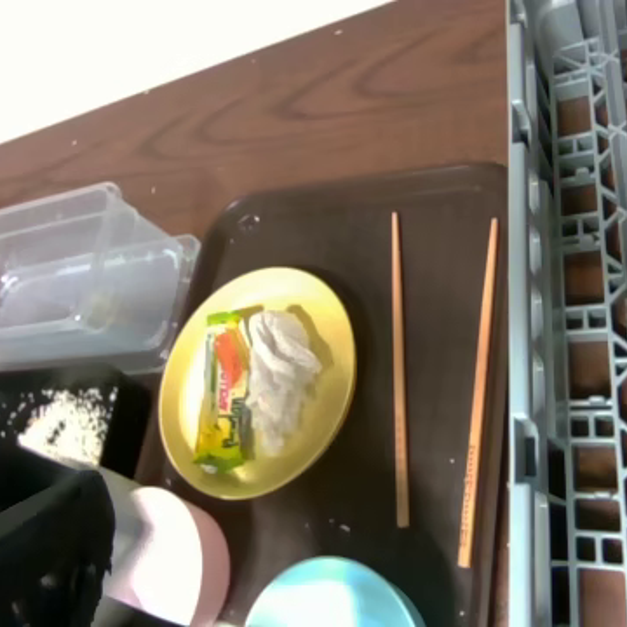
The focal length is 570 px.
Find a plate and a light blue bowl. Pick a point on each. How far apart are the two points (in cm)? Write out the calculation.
Plate: at (274, 288), depth ~ 47.6 cm
Light blue bowl: at (328, 593), depth ~ 34.0 cm
Offset in the image plane ~ 19.8 cm
Depth offset = 47.6 - 34.0 = 13.6 cm
Total distance = sqrt(offset in the image plane**2 + depth offset**2) = sqrt(19.8**2 + 13.6**2) = 24.0 cm
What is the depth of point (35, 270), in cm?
64.7
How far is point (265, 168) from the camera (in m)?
0.557
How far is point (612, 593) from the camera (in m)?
0.296
